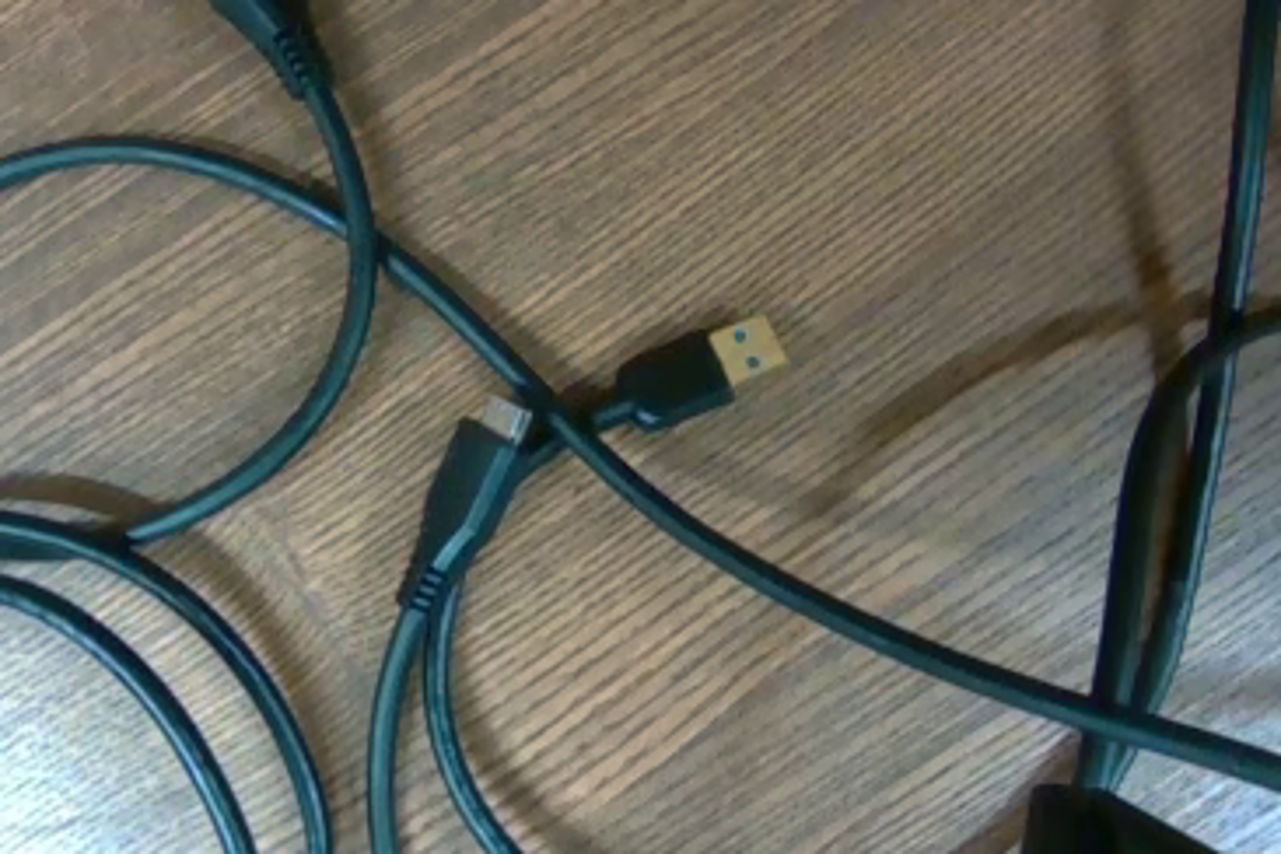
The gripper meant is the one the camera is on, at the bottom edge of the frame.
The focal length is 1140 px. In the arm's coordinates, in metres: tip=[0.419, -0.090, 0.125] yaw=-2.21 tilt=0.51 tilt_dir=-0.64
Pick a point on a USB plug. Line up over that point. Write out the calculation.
USB plug: pixel (705, 369)
Going straight down, the gripper lands at: (503, 648)
Offset right in the image: about 0.039 m
Offset up in the image: about 0.056 m
Image right, in the arm's axes = (cos(yaw), sin(yaw)) = (cos(-2.21), sin(-2.21)) = (-0.597, -0.803)
Image up, in the arm's axes = (-sin(yaw), cos(yaw)) = (0.803, -0.597)
Move = offset right * image right + offset up * image up = 0.039 * (-0.597, -0.803) + 0.056 * (0.803, -0.597) = (0.022, -0.065) m
New position = tip + move = (0.419, -0.090) + (0.022, -0.065) = (0.441, -0.155) m
Distance to move = sqrt(0.022^2 + (-0.065)^2) = 0.069 m
Already lined up (within 0.02 m)? 0.069 >= 0.02, so no
